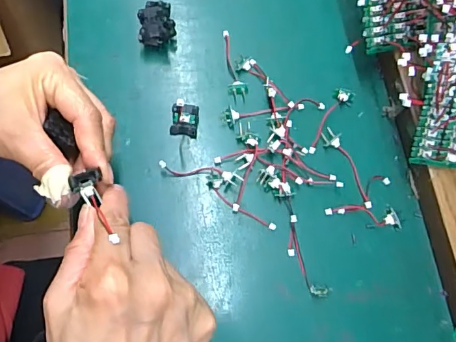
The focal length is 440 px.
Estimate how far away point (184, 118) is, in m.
0.337
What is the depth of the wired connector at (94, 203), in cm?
24.7
